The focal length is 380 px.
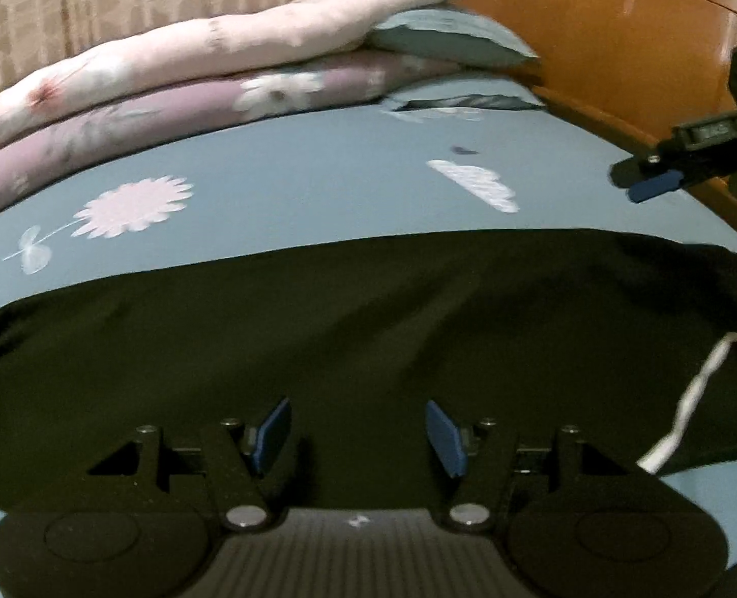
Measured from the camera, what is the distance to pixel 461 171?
0.452m

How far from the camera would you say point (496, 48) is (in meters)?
0.677

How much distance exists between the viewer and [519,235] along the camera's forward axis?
0.331m

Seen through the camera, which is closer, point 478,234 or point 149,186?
point 478,234

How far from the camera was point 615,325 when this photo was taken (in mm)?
255

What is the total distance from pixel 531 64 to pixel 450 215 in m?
0.739

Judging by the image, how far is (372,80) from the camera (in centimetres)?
66.6

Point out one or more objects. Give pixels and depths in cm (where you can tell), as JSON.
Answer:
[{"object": "white drawstring", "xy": [693, 394]}, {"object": "blue printed bedsheet", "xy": [312, 176], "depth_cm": 42.3}, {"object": "black garment", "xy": [362, 328], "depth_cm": 24.2}, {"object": "wooden headboard", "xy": [617, 49], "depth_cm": 56.7}]

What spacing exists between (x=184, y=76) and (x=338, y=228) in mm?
463

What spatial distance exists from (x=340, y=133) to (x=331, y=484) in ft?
1.668

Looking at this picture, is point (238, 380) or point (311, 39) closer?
point (238, 380)

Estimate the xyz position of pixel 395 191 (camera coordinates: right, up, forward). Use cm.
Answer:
(2.9, 11.6, 39.7)

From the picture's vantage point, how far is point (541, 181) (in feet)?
1.514

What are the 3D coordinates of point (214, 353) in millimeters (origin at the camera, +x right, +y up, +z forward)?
(-96, -33, 221)

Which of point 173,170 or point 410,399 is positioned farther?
point 173,170

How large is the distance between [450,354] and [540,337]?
0.235ft

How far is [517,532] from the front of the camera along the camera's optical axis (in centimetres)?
4.9

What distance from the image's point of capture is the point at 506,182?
0.443m
